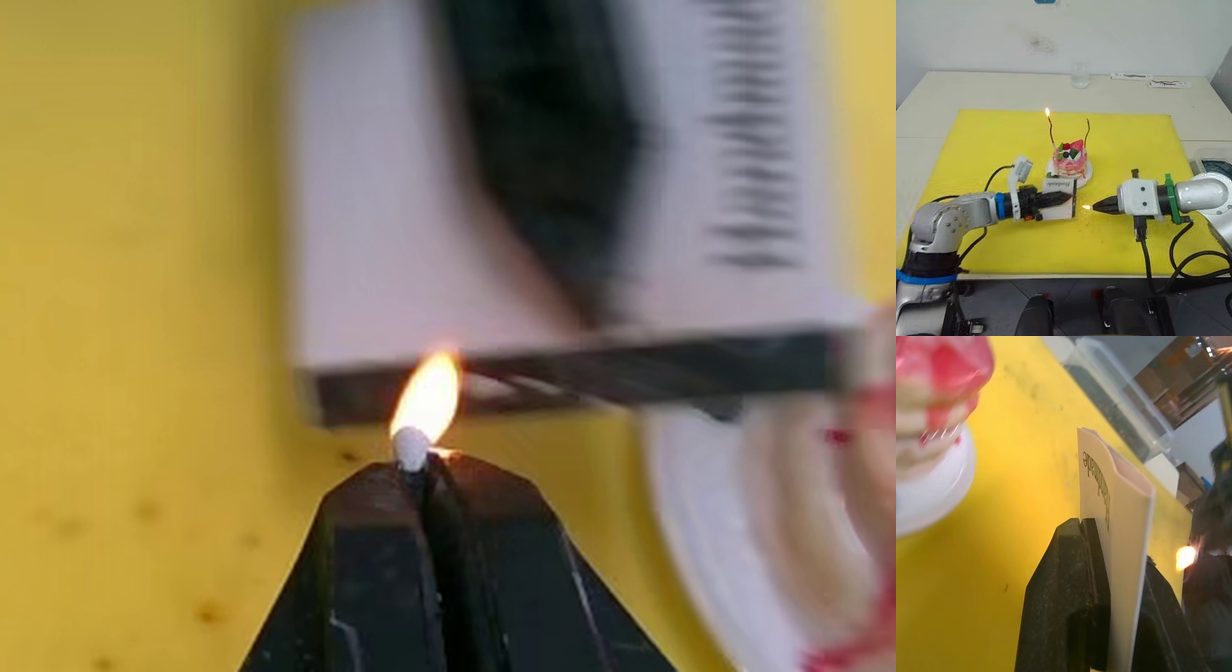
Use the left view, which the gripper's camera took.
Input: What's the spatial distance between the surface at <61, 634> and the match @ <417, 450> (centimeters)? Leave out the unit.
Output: 8.7
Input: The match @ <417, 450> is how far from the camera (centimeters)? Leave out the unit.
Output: 10.2
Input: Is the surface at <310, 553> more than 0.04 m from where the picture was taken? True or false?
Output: True.
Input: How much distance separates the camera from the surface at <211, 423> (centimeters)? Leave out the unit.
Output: 18.3
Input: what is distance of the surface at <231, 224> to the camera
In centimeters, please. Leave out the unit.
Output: 20.6
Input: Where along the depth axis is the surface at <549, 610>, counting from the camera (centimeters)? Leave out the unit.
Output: 7.0
